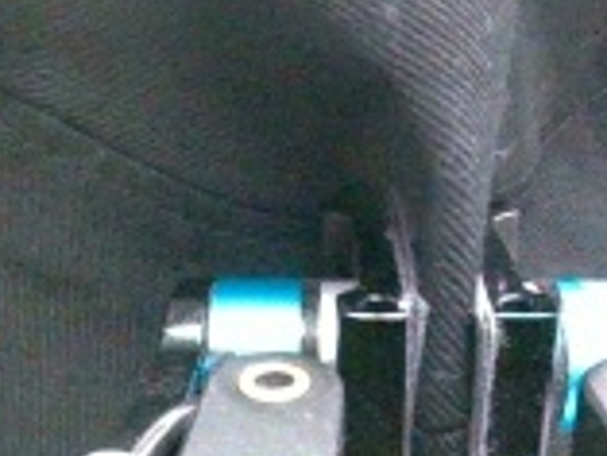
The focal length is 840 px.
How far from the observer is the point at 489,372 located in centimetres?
8.9

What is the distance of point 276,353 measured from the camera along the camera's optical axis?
0.262 ft

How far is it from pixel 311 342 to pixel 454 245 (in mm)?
19

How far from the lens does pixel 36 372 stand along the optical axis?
132 millimetres

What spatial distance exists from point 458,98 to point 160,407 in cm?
4.4

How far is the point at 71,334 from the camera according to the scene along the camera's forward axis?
0.431 feet

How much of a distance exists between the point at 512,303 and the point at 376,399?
1.8 cm

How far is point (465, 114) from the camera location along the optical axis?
0.089 meters

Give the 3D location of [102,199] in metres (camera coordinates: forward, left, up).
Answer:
(0.127, 0.030, 0.004)

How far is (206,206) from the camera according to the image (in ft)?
0.418

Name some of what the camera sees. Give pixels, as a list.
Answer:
- hat (86, 40)

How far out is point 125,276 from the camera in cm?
13.0

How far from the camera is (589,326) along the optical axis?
8.6 centimetres

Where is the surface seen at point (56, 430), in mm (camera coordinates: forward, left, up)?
(133, 38, -32)
